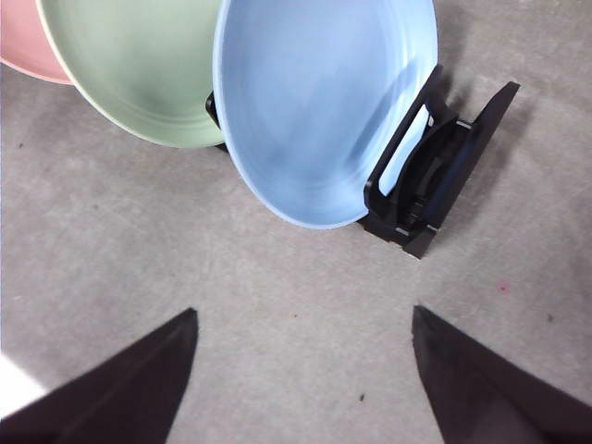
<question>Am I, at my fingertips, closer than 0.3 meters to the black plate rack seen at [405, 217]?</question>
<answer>yes</answer>
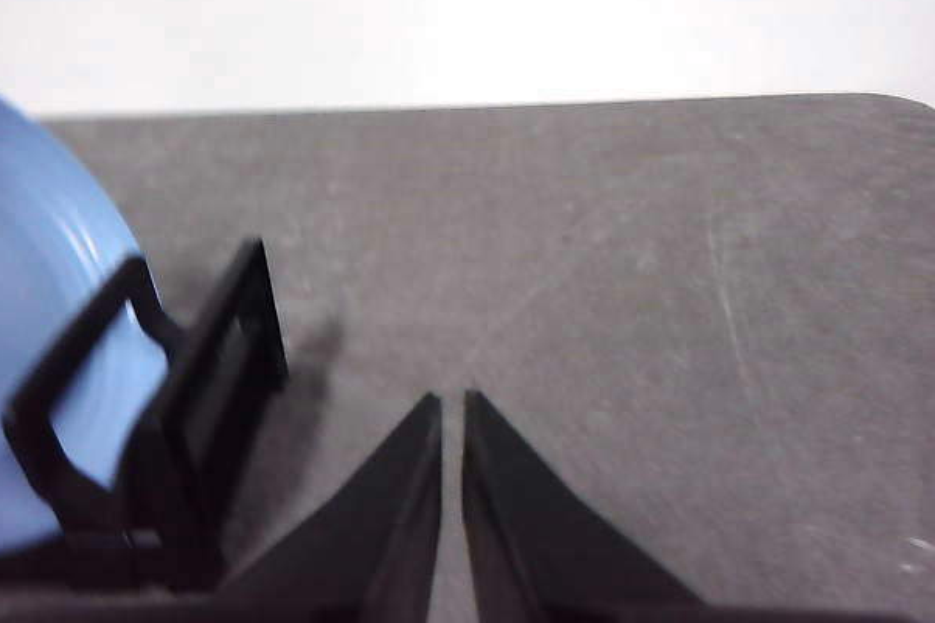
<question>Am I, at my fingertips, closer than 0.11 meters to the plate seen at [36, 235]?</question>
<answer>no</answer>
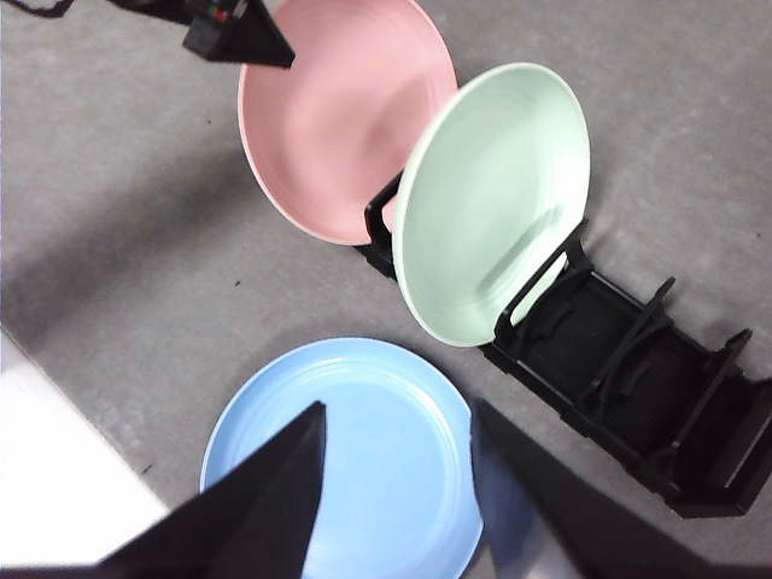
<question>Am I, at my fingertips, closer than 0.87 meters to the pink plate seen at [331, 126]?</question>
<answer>yes</answer>
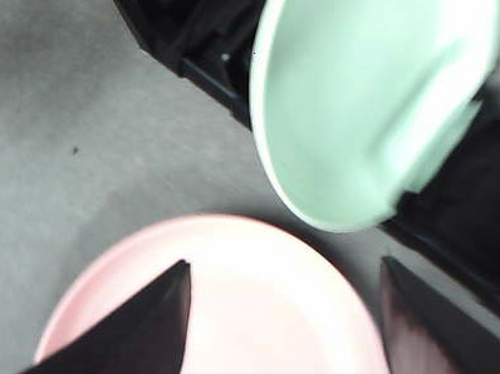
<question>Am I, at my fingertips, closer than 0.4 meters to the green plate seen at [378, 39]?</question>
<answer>yes</answer>
